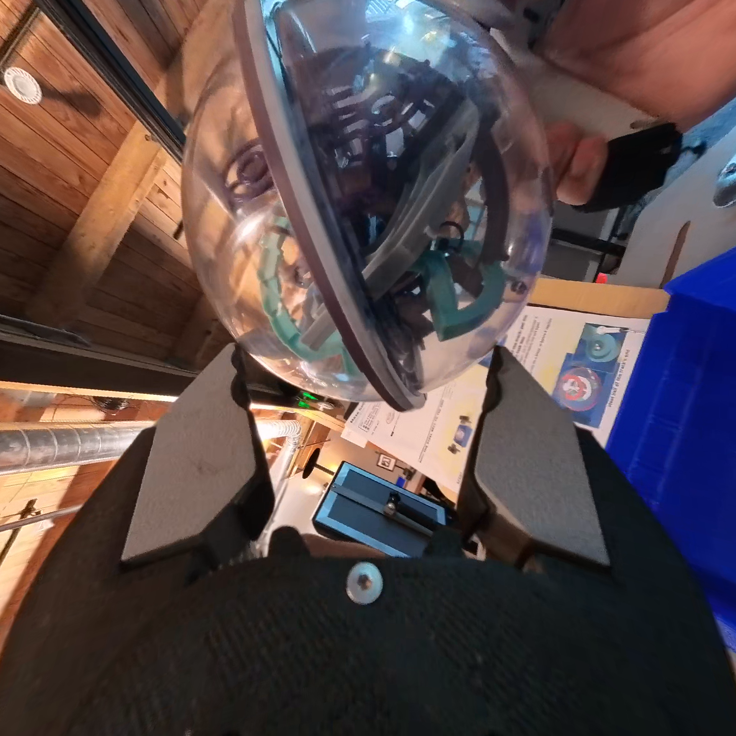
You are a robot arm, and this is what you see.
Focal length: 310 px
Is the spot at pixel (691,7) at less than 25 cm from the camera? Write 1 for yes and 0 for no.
1

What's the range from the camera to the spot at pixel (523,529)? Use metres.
0.061 m

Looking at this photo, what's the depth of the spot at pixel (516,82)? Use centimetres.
9.4 cm

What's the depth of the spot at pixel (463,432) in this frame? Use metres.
0.441 m

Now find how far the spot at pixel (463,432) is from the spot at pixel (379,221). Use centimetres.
40.4 cm

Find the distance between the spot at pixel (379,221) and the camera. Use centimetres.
8.2 cm

